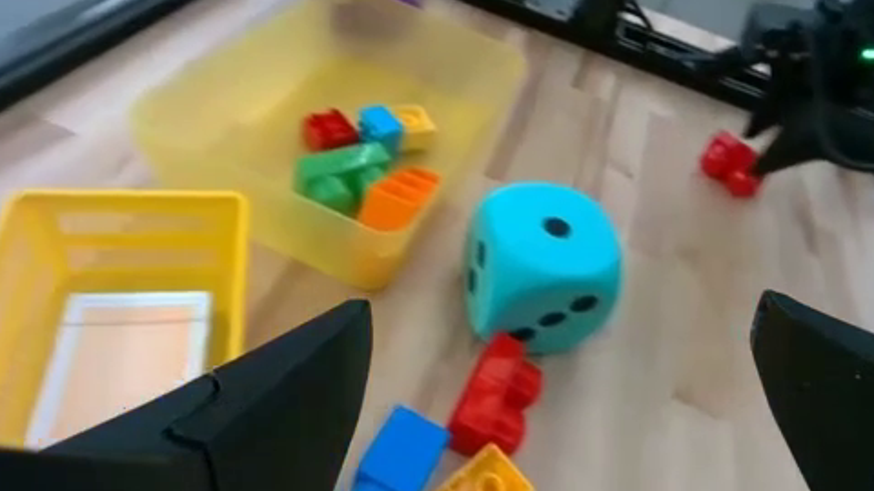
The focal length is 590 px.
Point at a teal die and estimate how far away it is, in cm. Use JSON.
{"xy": [543, 251], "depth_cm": 33.3}
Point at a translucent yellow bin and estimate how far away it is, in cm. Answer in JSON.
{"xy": [352, 50], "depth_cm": 55.2}
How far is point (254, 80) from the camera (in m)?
0.46
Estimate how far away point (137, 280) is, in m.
0.34
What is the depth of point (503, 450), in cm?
31.2
